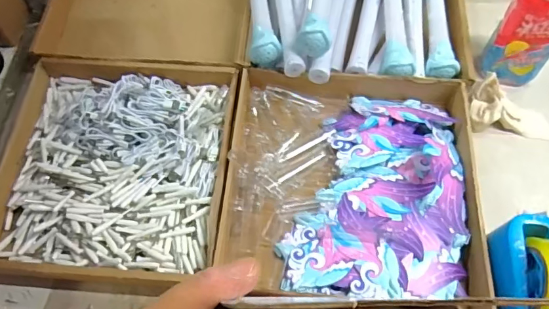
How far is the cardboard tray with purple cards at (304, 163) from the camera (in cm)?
66.6
